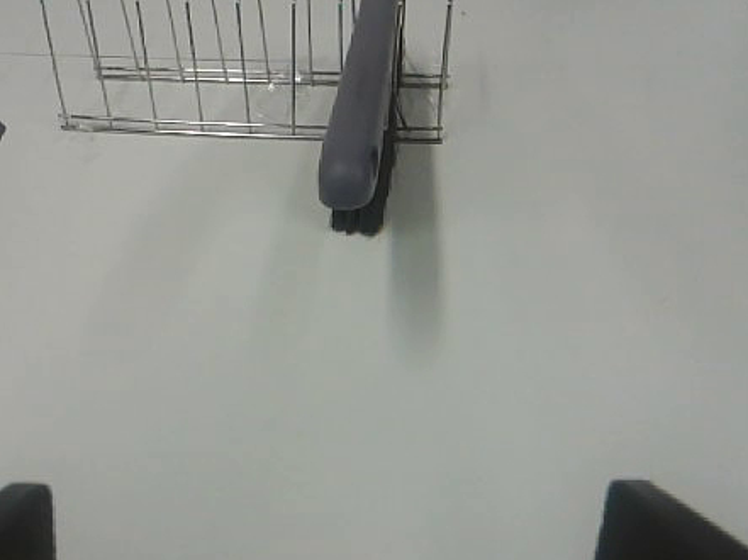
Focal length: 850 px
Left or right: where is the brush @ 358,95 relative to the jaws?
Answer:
right
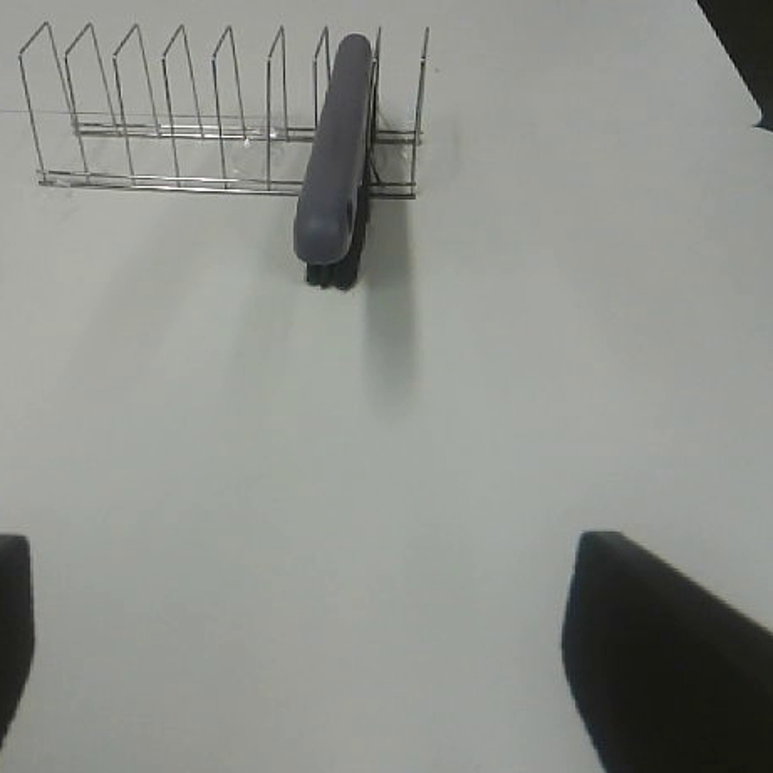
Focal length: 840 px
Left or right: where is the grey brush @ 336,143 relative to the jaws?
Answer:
right
